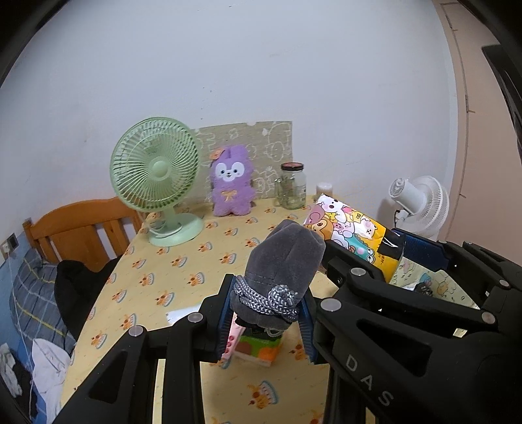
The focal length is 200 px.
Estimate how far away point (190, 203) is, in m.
0.697
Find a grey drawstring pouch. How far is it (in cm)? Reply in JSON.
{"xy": [281, 267], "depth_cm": 8.8}
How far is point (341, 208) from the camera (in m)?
0.137
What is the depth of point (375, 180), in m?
0.768
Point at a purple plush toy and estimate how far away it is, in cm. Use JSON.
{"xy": [231, 171], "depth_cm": 58.7}
